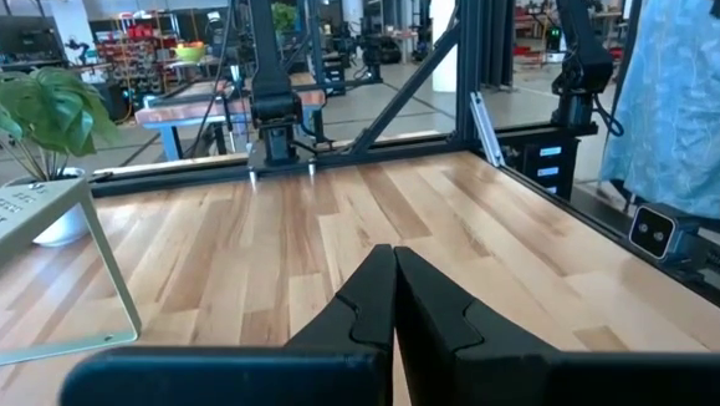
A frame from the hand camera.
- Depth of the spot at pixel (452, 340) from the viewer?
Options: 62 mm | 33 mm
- 62 mm
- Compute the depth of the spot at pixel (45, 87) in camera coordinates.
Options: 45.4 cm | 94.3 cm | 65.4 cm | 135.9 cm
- 45.4 cm
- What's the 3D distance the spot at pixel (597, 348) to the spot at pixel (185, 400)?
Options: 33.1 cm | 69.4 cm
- 33.1 cm
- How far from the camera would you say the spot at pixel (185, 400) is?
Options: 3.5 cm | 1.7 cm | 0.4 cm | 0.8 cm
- 3.5 cm
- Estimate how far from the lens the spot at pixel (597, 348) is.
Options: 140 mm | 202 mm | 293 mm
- 293 mm
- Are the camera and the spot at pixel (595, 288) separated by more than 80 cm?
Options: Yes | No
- No
